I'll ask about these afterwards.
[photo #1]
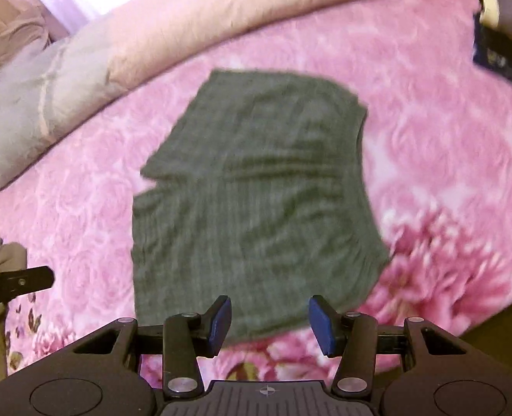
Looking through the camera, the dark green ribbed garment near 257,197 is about 0.398 metres away.
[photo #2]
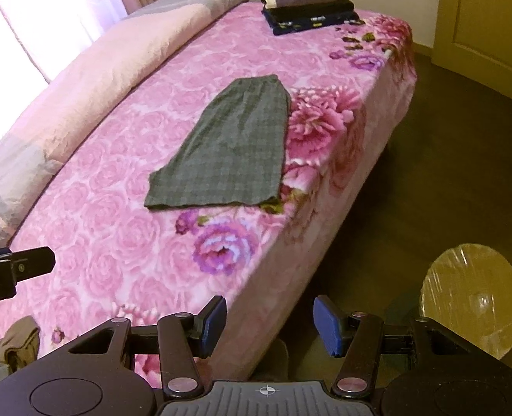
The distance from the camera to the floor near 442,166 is 1.047 metres.
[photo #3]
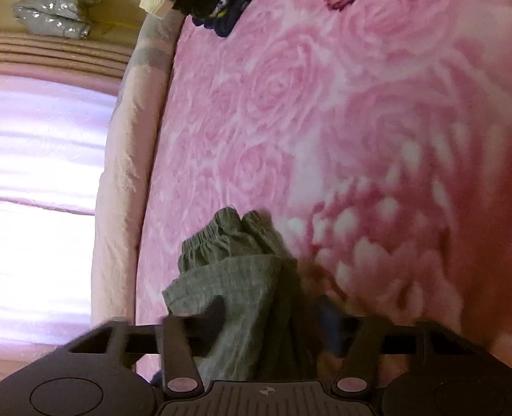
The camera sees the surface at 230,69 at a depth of 0.355 metres.
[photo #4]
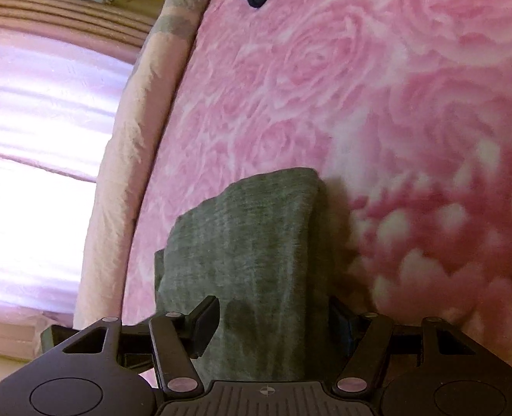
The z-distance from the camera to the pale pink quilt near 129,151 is 0.607 metres.
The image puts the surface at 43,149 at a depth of 1.342 metres.
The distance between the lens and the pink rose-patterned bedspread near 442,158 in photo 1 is 0.351 metres.
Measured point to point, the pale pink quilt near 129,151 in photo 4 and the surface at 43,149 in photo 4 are 1.230 metres apart.
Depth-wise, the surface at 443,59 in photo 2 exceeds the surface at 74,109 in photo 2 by 0.565 metres.
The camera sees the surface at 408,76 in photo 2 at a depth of 0.806 metres.
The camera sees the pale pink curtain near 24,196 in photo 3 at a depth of 1.323 metres.
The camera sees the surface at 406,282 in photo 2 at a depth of 0.848 metres.
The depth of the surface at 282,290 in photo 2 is 0.554 metres.
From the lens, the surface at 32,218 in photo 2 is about 0.682 metres away.
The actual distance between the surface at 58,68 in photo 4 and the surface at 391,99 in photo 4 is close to 1.879 metres.
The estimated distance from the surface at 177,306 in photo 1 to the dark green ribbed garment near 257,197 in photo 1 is 0.183 metres.
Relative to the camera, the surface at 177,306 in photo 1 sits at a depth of 0.363 metres.
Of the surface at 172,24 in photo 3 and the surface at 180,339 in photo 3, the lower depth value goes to the surface at 180,339 in photo 3.
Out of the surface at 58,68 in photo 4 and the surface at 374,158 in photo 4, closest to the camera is the surface at 374,158 in photo 4.
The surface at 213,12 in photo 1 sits 0.579 metres from the camera.
